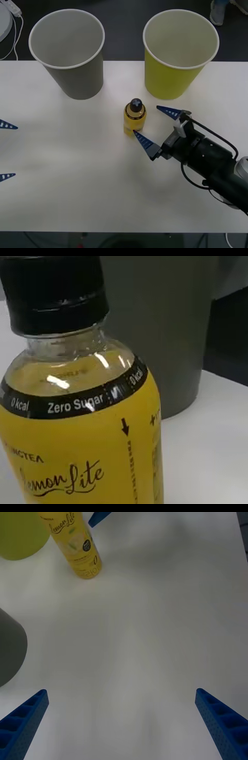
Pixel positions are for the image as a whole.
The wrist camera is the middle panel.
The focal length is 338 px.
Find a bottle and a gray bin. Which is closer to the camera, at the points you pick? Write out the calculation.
Bottle: at (83, 493), depth ≈ 12.1 cm
Gray bin: at (138, 279), depth ≈ 27.0 cm
Compare the depths: 12.1 < 27.0
Answer: bottle
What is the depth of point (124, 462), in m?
0.12
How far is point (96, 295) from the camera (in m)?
0.11
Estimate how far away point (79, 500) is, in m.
0.12
